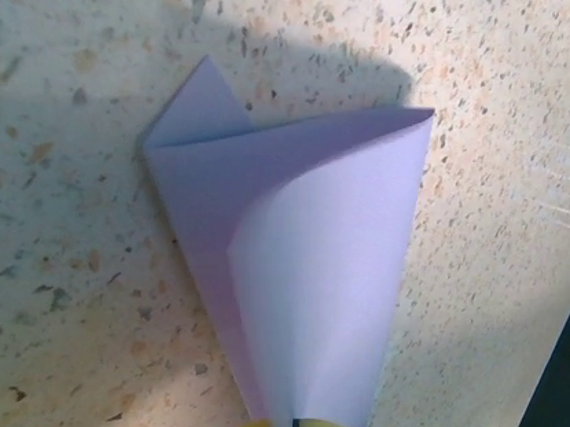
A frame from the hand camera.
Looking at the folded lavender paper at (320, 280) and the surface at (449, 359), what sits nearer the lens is the folded lavender paper at (320, 280).
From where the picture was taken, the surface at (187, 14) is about 8cm away.
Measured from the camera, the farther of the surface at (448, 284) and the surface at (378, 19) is the surface at (448, 284).
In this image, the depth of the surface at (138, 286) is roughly 9cm.
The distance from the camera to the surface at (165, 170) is 8cm.
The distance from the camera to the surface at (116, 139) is 8cm.
